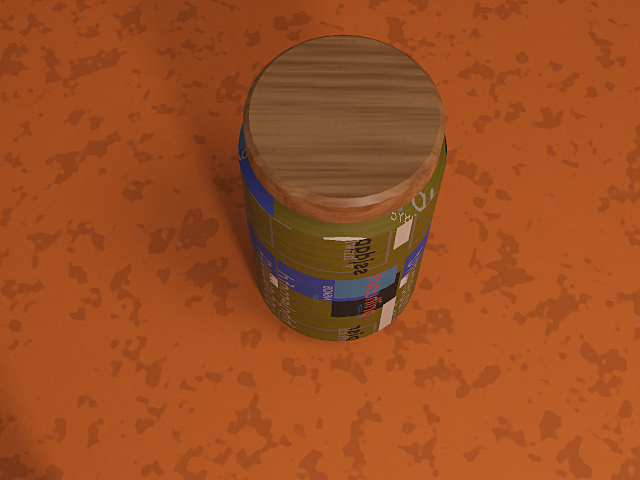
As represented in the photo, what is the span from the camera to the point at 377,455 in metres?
0.38

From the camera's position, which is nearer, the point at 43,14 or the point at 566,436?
the point at 566,436

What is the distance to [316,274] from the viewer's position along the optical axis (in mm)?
334

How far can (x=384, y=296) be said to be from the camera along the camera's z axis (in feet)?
1.19

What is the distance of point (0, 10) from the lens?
1.551 ft

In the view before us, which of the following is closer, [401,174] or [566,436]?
[401,174]

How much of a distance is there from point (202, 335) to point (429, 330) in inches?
3.76

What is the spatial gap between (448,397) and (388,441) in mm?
31

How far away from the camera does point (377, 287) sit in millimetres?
349

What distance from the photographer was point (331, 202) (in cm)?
29.0

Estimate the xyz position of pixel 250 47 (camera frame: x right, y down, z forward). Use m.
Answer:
(-0.034, -0.093, 0.464)

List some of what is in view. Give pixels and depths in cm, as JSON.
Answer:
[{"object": "jar", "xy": [340, 182], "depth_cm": 29.2}]

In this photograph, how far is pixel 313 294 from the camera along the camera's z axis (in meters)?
0.35

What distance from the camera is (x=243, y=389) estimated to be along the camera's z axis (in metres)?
0.39

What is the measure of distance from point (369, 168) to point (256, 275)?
11.1cm

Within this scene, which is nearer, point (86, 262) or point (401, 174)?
point (401, 174)

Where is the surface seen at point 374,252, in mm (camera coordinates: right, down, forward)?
(18, 4, 318)
